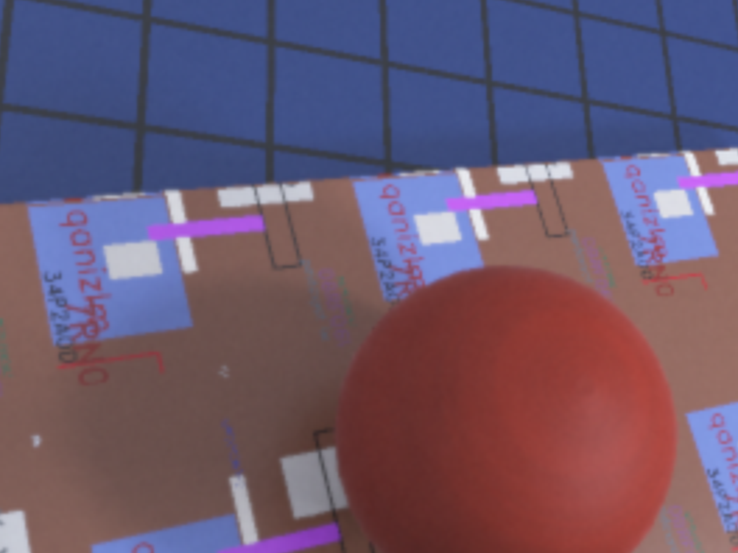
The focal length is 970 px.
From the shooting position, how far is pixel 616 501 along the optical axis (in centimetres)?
13.5

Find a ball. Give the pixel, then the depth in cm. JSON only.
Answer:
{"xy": [504, 437], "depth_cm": 13.1}

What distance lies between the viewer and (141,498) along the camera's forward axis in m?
0.17

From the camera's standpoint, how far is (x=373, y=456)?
0.463 feet

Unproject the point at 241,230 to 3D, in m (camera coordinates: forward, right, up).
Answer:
(0.192, -0.024, 0.009)

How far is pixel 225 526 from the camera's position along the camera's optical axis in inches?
6.64

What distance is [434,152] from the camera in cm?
22.9

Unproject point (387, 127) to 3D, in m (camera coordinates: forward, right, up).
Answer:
(0.228, 0.005, 0.034)

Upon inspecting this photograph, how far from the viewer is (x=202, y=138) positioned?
0.21m

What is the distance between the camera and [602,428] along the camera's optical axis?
0.437ft

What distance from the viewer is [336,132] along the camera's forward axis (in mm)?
223
